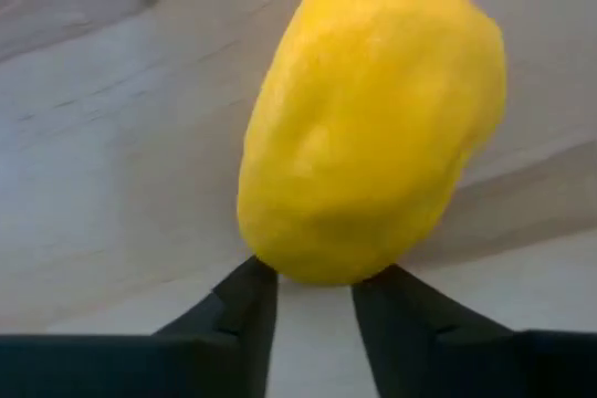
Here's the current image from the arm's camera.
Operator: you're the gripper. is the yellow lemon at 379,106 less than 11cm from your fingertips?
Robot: Yes
